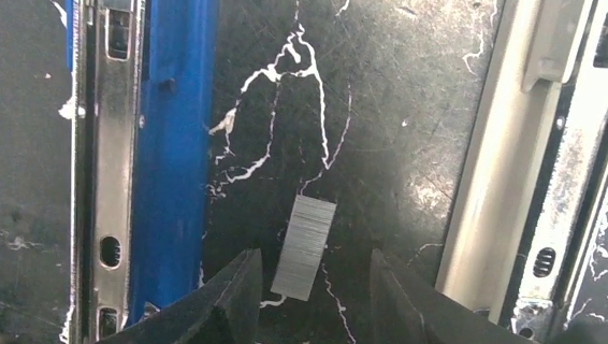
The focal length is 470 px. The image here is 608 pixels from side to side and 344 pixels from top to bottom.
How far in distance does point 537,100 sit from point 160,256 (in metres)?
0.12

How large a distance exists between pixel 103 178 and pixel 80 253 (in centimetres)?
2.5

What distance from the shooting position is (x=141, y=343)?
0.07 m

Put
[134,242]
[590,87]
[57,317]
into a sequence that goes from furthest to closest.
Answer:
[57,317]
[134,242]
[590,87]

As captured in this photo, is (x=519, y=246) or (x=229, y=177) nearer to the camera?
(x=519, y=246)

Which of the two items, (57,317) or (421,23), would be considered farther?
(57,317)

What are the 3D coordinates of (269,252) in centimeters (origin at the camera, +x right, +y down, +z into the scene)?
(-1.1, 2.6, 15.3)

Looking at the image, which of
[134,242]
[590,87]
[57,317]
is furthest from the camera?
[57,317]

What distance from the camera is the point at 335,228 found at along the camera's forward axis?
14.9 centimetres

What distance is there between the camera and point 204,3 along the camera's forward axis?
0.13 m

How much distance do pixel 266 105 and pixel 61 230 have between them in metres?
0.08

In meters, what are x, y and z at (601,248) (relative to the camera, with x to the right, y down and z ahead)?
(0.097, 0.025, 0.146)

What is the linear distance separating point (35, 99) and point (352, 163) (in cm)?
9.7

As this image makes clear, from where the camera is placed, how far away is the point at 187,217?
14.6 centimetres

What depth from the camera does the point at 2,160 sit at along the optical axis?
0.15 m

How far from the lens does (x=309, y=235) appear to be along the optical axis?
5.90 inches

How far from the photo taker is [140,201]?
0.13m

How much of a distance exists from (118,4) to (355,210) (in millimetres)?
86

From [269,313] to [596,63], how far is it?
0.398 feet

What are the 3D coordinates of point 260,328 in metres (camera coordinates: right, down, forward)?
(-0.015, 0.055, 0.161)

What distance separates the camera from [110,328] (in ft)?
0.43

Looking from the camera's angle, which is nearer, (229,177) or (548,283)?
(548,283)

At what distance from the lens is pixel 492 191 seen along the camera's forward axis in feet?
0.44
